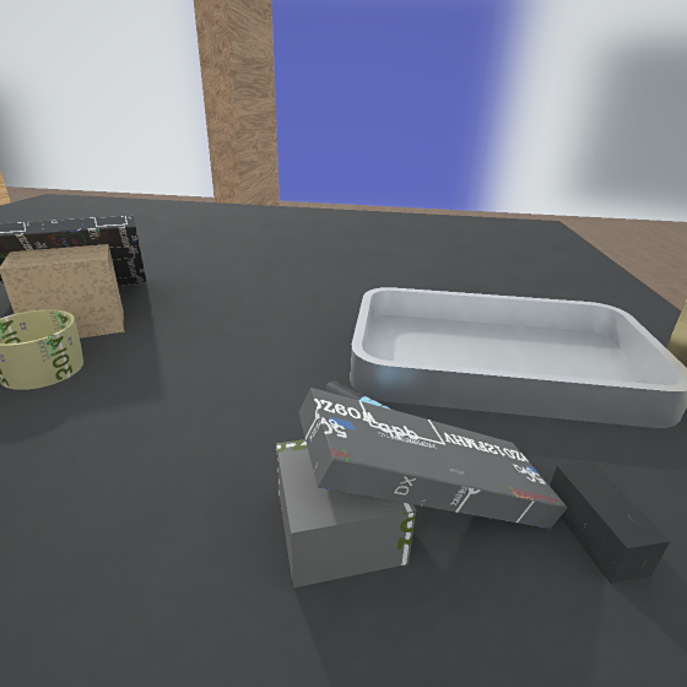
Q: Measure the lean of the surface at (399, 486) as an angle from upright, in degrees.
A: approx. 0 degrees
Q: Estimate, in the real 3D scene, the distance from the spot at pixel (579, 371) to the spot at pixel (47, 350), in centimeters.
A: approx. 34.9 centimetres
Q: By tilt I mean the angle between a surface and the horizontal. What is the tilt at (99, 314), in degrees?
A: approx. 90 degrees
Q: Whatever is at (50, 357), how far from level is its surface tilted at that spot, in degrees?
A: approx. 88 degrees
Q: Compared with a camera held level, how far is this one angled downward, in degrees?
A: approx. 28 degrees
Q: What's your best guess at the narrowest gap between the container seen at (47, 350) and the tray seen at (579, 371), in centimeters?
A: approx. 18.1 centimetres
